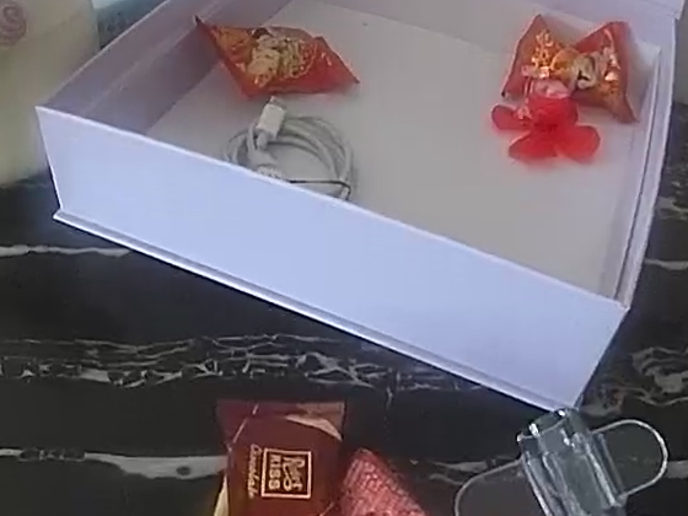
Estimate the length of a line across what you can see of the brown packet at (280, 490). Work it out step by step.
Physical size ≈ 3.5 cm
Edge pixels: (220, 489), (339, 491)
Size in pixels = √((339 − 220)² + (491 − 489)²) = 119 px
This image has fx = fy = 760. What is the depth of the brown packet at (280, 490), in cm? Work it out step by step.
Distance from the camera = focal length × physical size / size in pixels = 760 × 3.5 / 119 = 22.4 cm
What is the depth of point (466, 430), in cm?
25.0
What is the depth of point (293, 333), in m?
0.273
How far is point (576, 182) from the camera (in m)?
0.326
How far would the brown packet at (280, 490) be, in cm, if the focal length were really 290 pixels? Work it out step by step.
Distance from the camera = focal length × physical size / size in pixels = 290 × 3.5 / 119 = 8.5 cm
